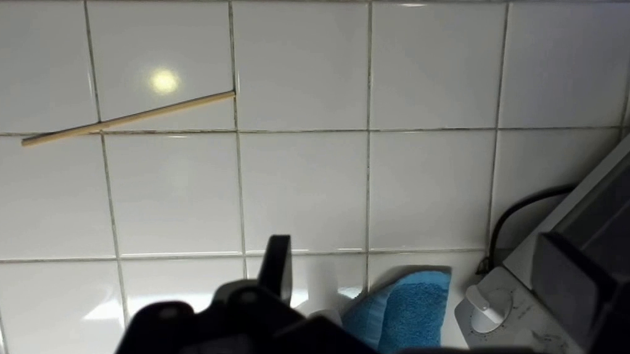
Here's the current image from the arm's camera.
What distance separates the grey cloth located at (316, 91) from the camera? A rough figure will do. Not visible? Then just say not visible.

not visible

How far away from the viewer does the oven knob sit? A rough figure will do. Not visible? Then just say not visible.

34 centimetres.

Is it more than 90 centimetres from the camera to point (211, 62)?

No.

